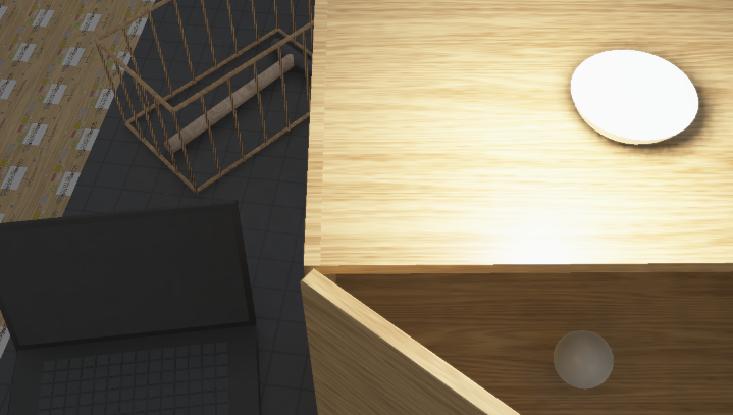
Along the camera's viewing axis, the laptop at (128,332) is 1.145 m out.
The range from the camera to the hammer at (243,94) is 1.423 m.
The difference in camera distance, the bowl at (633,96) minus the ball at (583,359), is -0.114 m.
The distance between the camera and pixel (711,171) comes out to 0.616 m.
